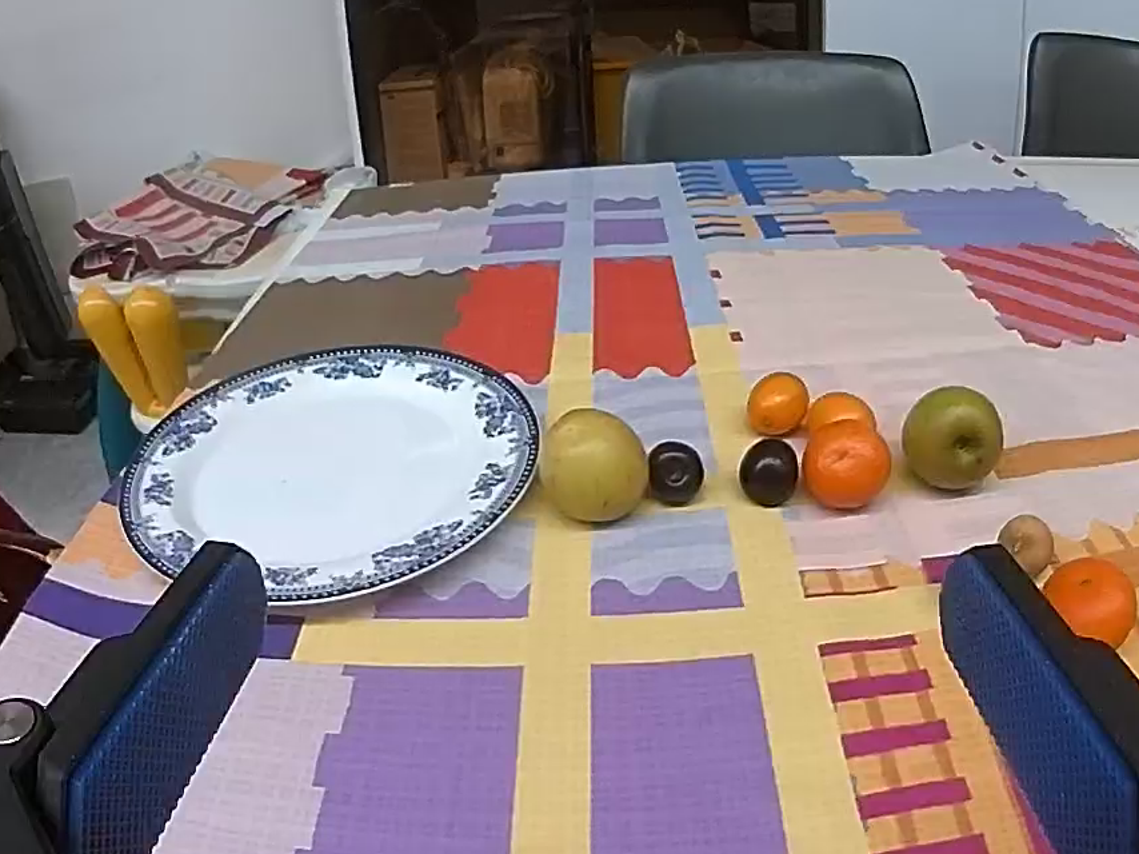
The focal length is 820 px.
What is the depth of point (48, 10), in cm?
155.6
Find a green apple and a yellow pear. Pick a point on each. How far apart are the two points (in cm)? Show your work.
Green apple: pixel (950, 435), depth ≈ 34.3 cm
Yellow pear: pixel (594, 466), depth ≈ 34.2 cm
Gap across the image ≈ 16.0 cm
Depth gap = 34.3 − 34.2 = 0.1 cm
Distance = √(gap across the image² + depth gap²) = √(16.0² + 0.1²) = 16.0 cm
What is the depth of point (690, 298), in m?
0.562
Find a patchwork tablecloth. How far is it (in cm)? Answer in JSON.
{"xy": [654, 773], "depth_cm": 24.1}
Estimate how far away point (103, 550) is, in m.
0.331
